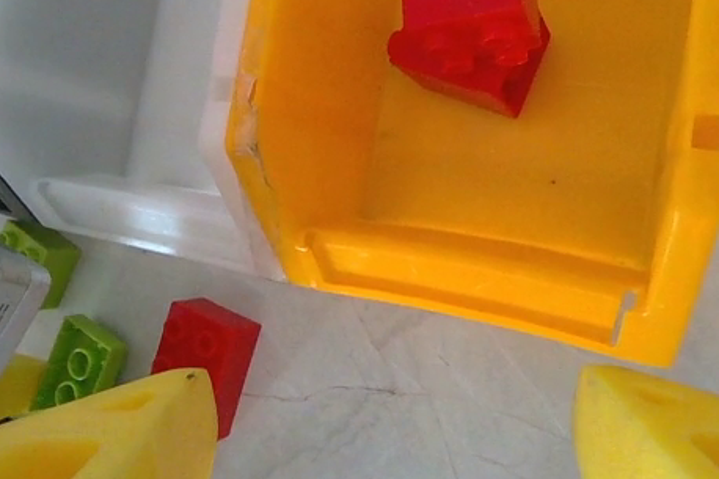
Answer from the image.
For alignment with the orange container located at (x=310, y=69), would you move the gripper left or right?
Left.

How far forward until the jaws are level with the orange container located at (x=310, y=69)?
Around 0.113 m.

